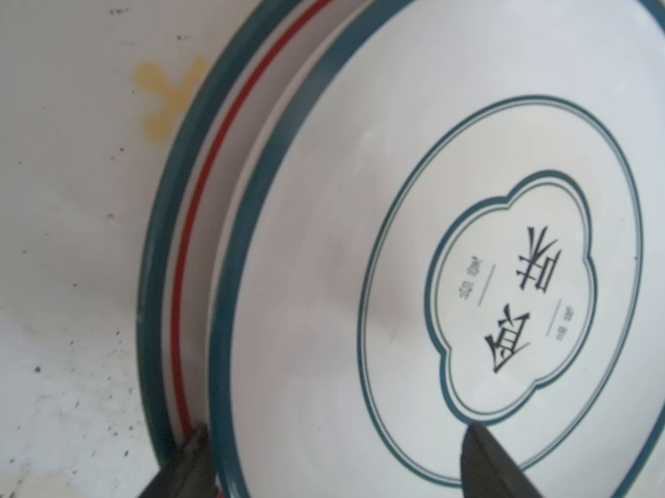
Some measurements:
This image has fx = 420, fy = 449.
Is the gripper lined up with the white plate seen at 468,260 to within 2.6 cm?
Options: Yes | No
No
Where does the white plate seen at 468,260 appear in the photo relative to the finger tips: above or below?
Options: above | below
above
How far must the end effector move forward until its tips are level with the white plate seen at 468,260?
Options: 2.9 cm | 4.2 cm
4.2 cm
